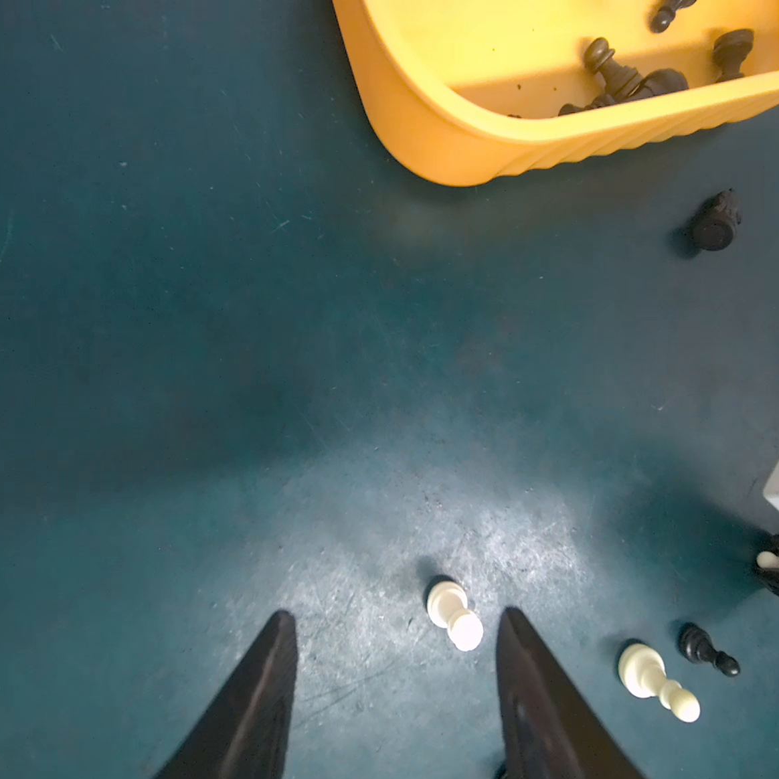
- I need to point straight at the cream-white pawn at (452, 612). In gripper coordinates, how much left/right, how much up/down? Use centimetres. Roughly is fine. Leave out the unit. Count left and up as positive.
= [-2, -7]
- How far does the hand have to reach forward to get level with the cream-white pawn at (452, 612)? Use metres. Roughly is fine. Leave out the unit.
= 0.06
